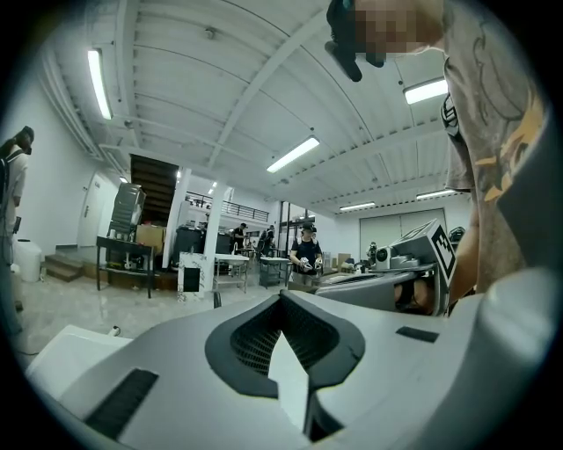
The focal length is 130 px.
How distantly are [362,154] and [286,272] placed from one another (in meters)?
3.364

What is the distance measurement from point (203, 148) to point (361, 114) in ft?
9.537

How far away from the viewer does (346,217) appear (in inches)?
200.78

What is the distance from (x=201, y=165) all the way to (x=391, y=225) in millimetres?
6290

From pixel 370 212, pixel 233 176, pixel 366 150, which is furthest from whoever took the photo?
pixel 370 212

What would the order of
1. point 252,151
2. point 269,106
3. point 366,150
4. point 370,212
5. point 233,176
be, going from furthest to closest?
point 370,212
point 233,176
point 252,151
point 366,150
point 269,106

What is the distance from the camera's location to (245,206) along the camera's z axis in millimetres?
4514

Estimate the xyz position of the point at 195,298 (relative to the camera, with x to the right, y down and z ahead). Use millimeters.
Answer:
(-1394, 1176, 1768)

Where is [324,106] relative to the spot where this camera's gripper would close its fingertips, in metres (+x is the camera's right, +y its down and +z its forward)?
(0.555, -1.654, 1.277)

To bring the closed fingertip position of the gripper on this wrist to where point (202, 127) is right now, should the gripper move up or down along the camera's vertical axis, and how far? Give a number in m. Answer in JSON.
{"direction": "up", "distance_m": 1.782}

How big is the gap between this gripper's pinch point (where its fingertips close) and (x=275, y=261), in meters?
3.328

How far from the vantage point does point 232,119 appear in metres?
1.694

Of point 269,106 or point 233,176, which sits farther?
point 233,176

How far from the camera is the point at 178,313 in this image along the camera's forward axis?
4.170ft

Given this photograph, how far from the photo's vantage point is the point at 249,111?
61.65 inches

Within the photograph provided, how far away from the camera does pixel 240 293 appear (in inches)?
92.86

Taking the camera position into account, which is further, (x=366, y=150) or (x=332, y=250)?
(x=332, y=250)

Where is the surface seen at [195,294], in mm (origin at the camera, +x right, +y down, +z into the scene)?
(-1395, 1120, 1785)

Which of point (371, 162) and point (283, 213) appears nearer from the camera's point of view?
point (371, 162)

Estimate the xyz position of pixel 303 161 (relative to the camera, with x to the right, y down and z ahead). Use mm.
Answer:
(460, -1428, 2749)

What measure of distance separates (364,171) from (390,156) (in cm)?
73.4

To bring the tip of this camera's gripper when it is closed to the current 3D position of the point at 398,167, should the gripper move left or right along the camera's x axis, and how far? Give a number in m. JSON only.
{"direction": "right", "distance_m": 2.624}

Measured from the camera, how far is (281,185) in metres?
3.780

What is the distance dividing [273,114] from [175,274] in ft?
10.384

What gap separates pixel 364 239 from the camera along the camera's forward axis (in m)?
4.672

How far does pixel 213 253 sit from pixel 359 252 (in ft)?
15.991

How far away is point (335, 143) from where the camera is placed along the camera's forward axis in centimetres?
208.2
